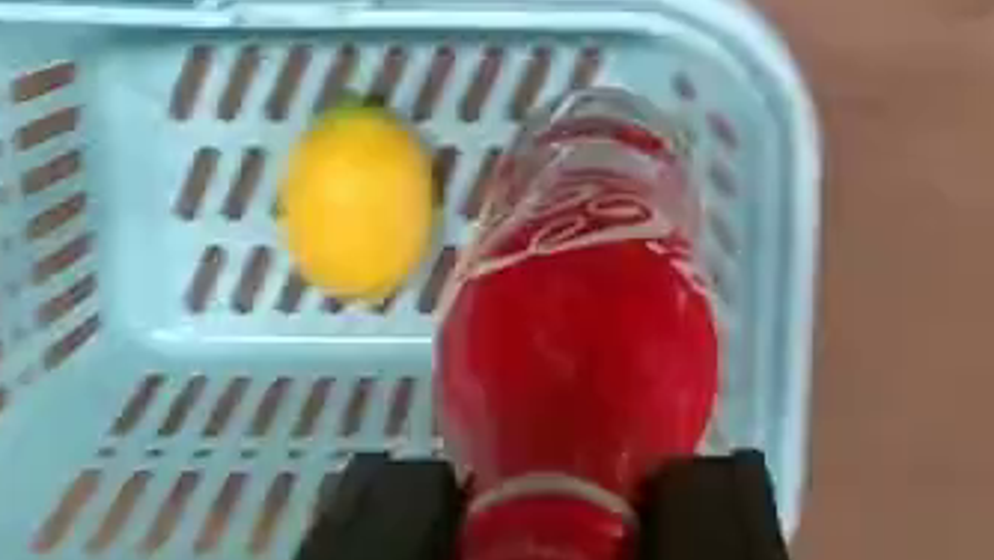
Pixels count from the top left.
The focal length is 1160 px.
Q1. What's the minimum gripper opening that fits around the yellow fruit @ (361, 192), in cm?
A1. 6.3 cm.

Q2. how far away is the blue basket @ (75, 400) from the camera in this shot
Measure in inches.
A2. 19.1 in.

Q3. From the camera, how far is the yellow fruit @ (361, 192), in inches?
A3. 18.8 in.

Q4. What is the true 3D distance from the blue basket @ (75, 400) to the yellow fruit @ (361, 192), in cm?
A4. 15.2 cm.

